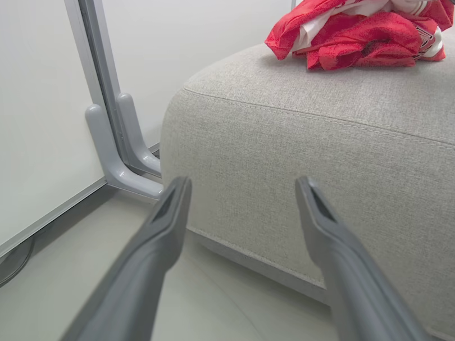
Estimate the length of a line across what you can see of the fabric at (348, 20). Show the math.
Actual size ≈ 21.5 cm
Opposite edges: (279, 20), (452, 20)
Size in pixels = 452 - 279 = 173 px
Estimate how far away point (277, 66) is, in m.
0.361
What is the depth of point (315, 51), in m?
0.337
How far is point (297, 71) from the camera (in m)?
0.342
